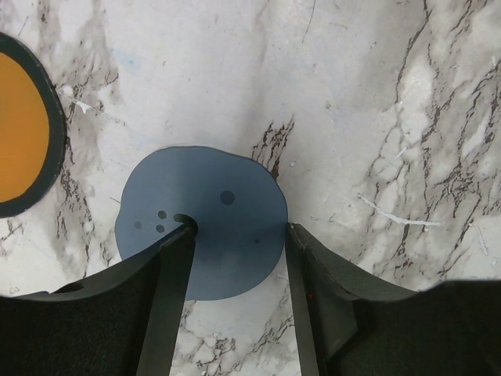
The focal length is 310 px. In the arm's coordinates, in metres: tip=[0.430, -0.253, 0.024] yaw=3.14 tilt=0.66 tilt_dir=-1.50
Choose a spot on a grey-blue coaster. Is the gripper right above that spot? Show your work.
Grey-blue coaster: pixel (233, 199)
Going straight down, the gripper lands at: (238, 228)
Offset right in the picture ≈ -0.003 m
Offset up in the picture ≈ 0.016 m
Picture right, in the arm's axes = (cos(yaw), sin(yaw)) = (cos(3.14), sin(3.14)) = (-1.000, 0.002)
Picture up, in the arm's axes = (-sin(yaw), cos(yaw)) = (-0.002, -1.000)
Move = offset right × picture right + offset up × picture up = -0.003 × (-1.000, 0.002) + 0.016 × (-0.002, -1.000) = (0.003, -0.016) m
Goal = tip + move = (0.430, -0.253) + (0.003, -0.016) = (0.433, -0.269) m
Distance to move = √(0.003² + (-0.016)²) = 0.016 m
Lined up (within 0.02 m)? 0.016 < 0.02, so yes
